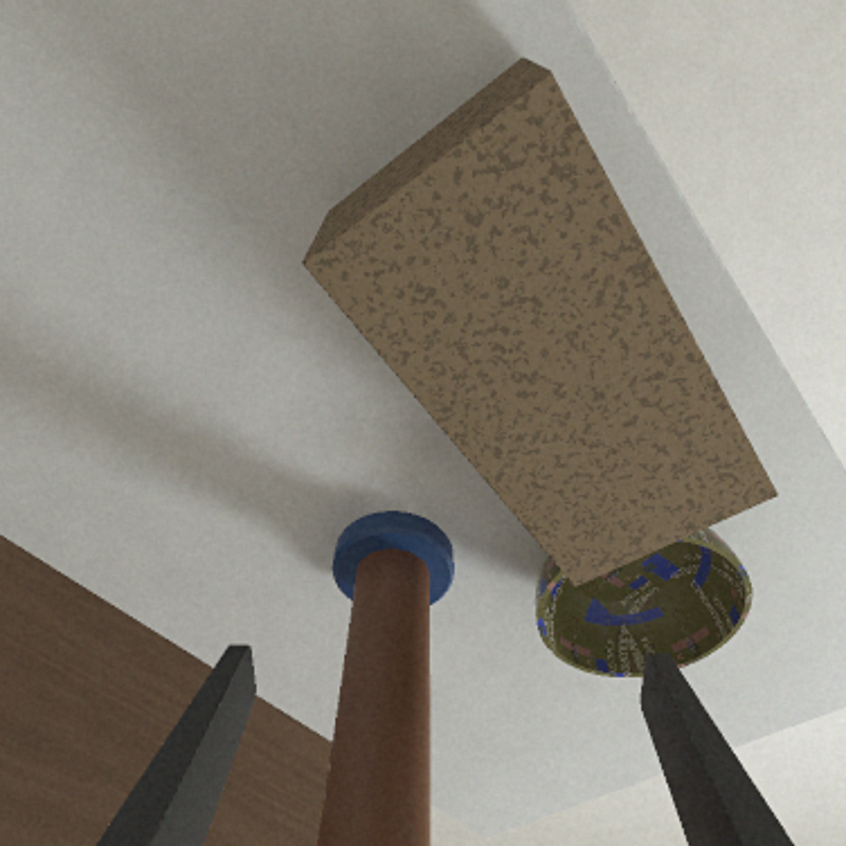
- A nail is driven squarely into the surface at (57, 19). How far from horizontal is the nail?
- 90°.
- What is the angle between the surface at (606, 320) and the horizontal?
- 0°.
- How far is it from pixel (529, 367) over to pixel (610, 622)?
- 28.3 cm.
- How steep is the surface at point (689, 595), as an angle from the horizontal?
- 55°.
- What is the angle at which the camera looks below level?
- 57°.
